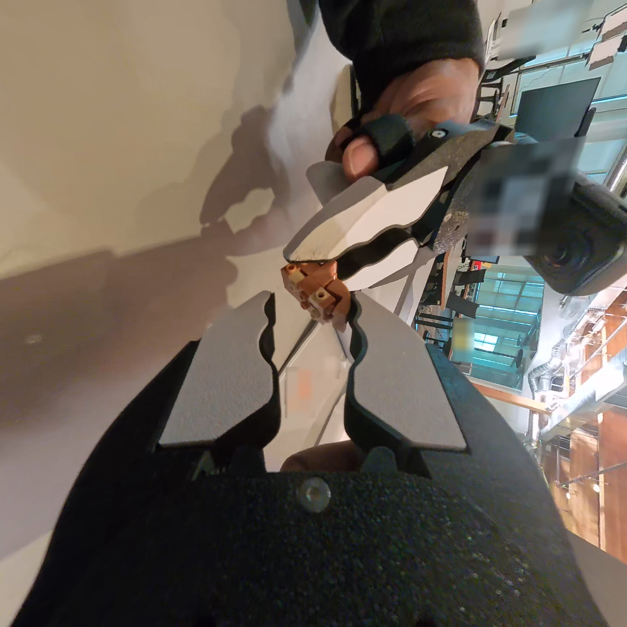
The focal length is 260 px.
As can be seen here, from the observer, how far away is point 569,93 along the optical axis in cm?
364.1

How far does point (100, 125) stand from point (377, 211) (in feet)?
0.439

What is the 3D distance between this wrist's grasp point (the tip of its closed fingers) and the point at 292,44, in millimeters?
210

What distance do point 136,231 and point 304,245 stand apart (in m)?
0.093

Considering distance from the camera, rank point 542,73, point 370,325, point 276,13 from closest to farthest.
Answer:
point 370,325
point 276,13
point 542,73

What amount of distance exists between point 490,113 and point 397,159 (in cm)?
504.7

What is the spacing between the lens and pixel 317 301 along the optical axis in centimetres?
12.2

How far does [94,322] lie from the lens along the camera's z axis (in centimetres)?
13.3

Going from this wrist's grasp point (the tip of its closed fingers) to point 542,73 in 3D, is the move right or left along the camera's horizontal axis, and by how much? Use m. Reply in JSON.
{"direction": "right", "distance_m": 3.650}

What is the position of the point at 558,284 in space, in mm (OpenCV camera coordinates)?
(137, -16, 148)

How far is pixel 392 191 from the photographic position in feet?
0.404

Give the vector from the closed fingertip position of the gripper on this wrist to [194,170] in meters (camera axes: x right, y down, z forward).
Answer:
(-0.072, -0.077, 0.017)

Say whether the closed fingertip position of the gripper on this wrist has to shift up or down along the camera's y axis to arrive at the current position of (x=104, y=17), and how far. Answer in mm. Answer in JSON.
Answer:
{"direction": "up", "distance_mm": 120}

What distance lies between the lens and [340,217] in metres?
0.123

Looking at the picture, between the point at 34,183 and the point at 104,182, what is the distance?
0.025 metres

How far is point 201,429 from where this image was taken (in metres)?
0.064

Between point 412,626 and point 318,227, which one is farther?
point 318,227

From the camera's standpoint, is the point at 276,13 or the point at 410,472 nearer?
the point at 410,472

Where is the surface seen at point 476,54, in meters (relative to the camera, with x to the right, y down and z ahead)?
(0.100, -0.159, 0.161)

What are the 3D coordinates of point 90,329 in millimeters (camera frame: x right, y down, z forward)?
(-112, 8, 132)

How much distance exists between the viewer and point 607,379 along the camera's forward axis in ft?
11.364

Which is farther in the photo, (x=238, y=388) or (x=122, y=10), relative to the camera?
(x=122, y=10)

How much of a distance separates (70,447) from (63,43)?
0.595 feet

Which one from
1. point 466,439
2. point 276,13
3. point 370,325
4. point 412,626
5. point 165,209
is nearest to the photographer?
point 412,626

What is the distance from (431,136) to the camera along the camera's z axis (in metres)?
0.123

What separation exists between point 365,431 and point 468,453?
0.079ft

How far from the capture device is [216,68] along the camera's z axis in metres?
0.160
